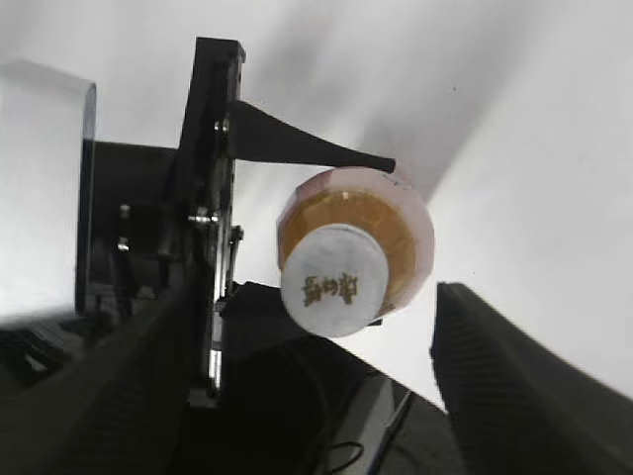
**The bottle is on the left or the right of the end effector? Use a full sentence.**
Relative to the end effector, the bottle falls on the right.

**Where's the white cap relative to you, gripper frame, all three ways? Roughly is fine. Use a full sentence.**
Reaching the white cap means the fingers travel 1 cm right, 1 cm up and 1 cm forward.

